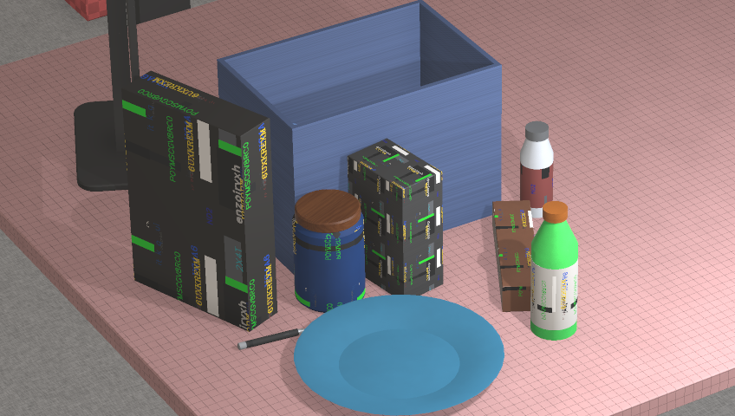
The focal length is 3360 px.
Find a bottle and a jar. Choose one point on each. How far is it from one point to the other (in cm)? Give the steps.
Bottle: at (554, 276), depth ≈ 404.6 cm
Jar: at (328, 250), depth ≈ 409.9 cm
Gap across the image ≈ 27.4 cm
Depth gap = 409.9 - 404.6 = 5.3 cm
Distance = √(gap across the image² + depth gap²) = √(27.4² + 5.3²) = 27.9 cm
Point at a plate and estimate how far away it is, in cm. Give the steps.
Location: (399, 354)
Edges: (294, 354), (504, 354)
Span in the image = 504 - 294 = 210 px
Physical span ≈ 25.3 cm
Depth = focal length · physical span / span in the image = 3360 · 25.3 / 210 = 404.8 cm
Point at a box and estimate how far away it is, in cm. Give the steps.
Location: (399, 217)
Edges: (395, 143), (395, 294)
Span in the image = 294 - 143 = 151 px
Physical span ≈ 18.8 cm
Depth = focal length · physical span / span in the image = 3360 · 18.8 / 151 = 418.3 cm
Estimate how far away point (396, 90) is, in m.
4.42
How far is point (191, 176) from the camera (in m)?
4.06
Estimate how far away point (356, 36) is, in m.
4.34
